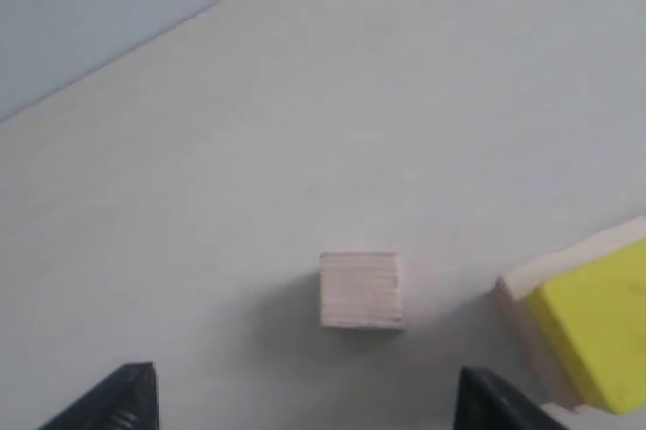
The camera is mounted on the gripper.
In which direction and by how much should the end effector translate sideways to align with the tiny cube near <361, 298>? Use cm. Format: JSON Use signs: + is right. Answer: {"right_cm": 3.3}
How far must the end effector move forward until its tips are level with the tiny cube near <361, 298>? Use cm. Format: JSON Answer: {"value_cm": 22.5}
